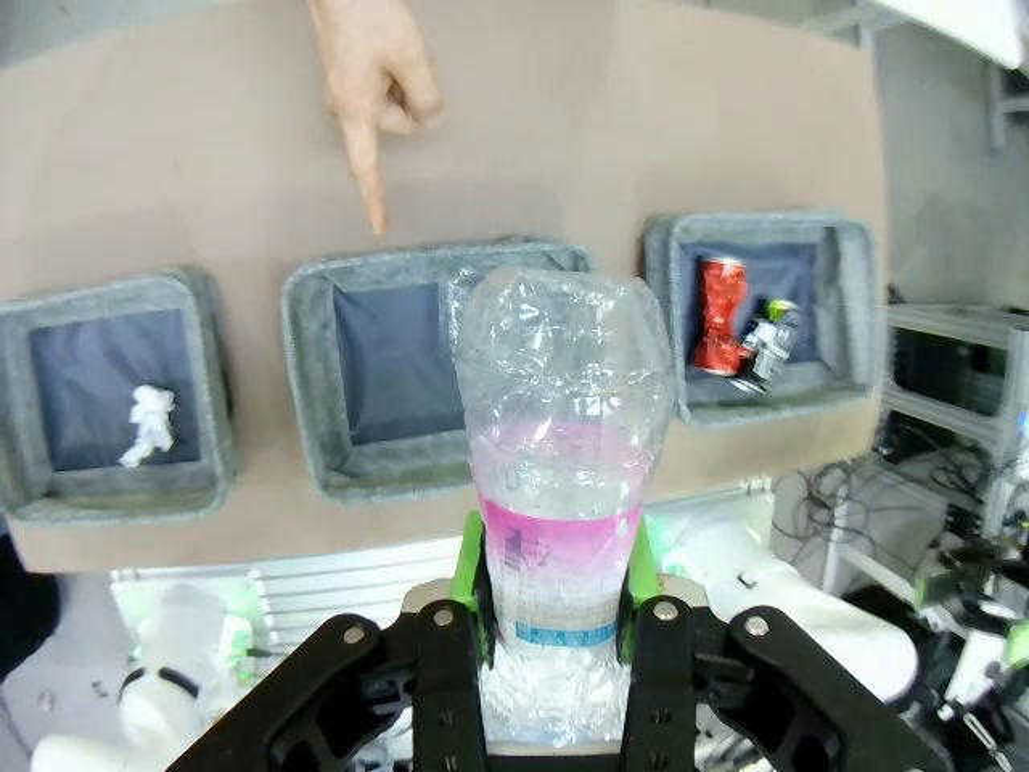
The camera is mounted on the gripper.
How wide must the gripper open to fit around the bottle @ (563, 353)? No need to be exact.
Close to 3 cm.
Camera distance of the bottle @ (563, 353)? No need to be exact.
Close to 10 cm.
